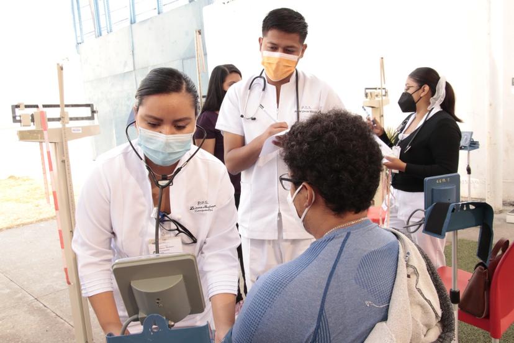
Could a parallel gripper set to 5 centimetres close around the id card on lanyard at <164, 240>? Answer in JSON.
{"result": false}

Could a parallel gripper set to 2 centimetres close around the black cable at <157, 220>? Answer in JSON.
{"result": true}

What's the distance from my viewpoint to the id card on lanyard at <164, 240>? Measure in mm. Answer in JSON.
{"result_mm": 1605}

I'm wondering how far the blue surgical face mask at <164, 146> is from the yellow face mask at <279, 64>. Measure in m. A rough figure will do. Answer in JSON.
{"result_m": 0.68}

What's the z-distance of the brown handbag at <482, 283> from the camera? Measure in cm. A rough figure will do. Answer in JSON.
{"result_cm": 201}

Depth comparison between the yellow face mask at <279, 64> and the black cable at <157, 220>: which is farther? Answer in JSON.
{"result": "yellow face mask"}

